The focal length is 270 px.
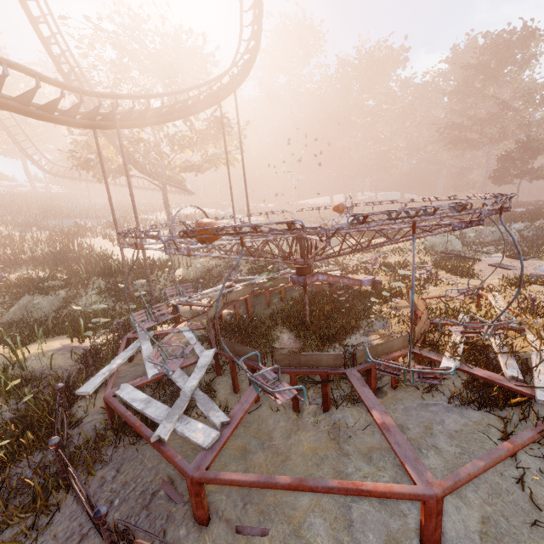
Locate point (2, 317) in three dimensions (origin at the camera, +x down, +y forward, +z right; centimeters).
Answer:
(236, 1412, -1397)

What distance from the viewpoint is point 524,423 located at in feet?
16.3

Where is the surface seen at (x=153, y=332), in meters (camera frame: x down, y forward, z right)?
(1.94, 8.68, -3.78)

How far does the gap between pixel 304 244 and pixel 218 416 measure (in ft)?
15.0

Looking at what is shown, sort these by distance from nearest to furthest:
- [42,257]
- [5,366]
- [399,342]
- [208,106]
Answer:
[399,342]
[5,366]
[208,106]
[42,257]

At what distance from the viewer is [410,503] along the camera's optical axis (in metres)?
4.05

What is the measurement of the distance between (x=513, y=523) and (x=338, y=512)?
2.32m

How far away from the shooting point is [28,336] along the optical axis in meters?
12.1

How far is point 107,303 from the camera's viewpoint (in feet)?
49.4

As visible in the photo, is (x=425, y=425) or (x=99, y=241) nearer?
(x=425, y=425)

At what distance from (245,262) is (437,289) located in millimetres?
10993

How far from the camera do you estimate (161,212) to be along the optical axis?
4706 centimetres

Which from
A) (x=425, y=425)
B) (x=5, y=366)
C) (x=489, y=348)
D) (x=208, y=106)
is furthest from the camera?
(x=208, y=106)

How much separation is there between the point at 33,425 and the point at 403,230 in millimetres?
25932

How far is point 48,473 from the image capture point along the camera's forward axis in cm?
494

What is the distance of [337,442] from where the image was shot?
532 centimetres

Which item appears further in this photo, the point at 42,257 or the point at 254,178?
the point at 254,178

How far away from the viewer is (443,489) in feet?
11.0

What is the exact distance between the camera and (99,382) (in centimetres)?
625

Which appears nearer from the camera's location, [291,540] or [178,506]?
[291,540]

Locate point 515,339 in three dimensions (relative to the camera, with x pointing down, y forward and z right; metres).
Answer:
(1.84, 7.41, 6.64)

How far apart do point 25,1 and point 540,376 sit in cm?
2615

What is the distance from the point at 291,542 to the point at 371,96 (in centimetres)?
7863
